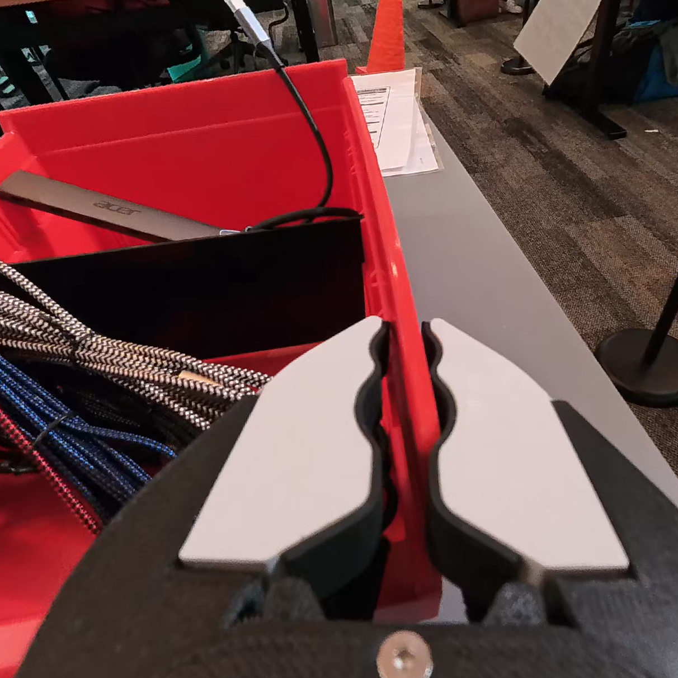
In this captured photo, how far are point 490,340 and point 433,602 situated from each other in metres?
0.152

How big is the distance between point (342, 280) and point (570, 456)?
0.520 feet

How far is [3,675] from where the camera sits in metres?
0.127

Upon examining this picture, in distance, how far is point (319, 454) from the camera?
0.083 metres

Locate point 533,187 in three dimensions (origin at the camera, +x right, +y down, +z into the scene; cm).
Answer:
(78.1, -60.6, 170.9)

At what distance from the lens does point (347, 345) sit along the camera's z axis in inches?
4.47

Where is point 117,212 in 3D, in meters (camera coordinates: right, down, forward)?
(-0.119, -0.070, 0.273)

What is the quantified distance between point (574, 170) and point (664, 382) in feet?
3.775

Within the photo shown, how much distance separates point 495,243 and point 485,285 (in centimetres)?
4.8

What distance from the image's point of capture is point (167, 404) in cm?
17.8

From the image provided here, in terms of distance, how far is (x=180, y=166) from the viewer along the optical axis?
32.6 centimetres

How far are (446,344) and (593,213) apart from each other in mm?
1725

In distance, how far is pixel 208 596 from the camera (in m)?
0.063

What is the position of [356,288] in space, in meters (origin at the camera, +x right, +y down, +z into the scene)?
(0.010, -0.025, 0.225)

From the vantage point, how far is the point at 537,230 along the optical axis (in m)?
1.500

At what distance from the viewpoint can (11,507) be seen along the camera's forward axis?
22.4 cm

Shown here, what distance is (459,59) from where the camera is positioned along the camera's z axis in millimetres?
3014
